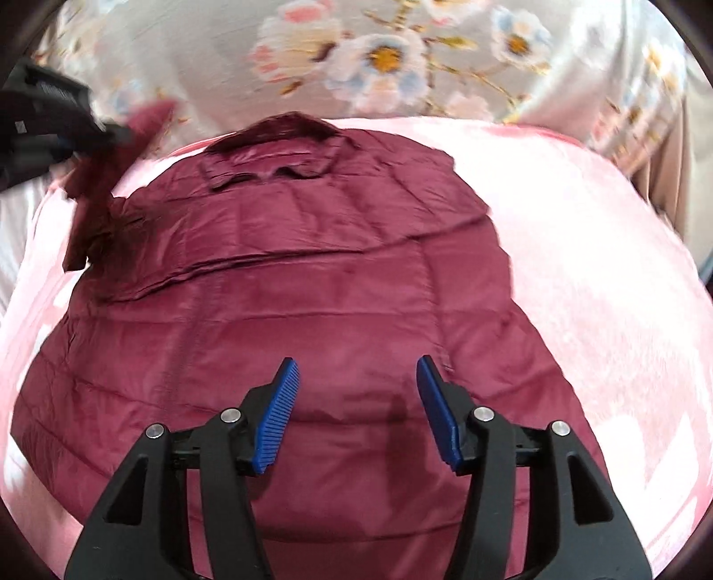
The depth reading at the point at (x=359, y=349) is 16.4 cm.
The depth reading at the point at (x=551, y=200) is 32.3 cm.
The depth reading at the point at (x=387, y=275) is 20.7 cm.
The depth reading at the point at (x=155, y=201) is 33.6 cm.
